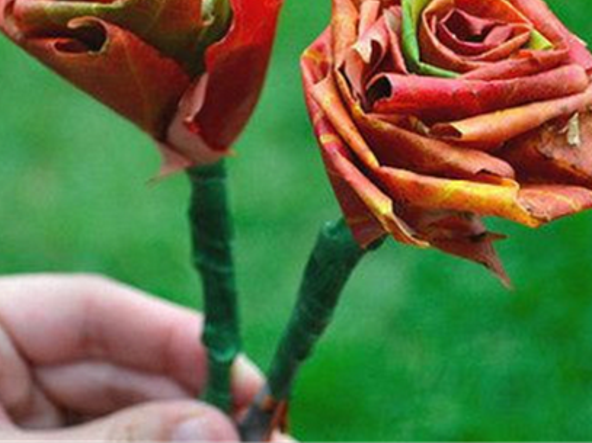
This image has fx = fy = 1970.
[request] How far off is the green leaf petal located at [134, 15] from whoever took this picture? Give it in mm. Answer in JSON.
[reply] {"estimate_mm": 502}
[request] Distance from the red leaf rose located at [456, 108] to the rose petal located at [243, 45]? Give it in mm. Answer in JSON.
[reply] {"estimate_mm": 75}
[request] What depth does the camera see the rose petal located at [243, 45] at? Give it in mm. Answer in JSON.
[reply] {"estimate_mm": 513}
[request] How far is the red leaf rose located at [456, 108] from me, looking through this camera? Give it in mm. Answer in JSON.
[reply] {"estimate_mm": 459}
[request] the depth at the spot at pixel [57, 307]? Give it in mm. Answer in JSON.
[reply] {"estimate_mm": 711}
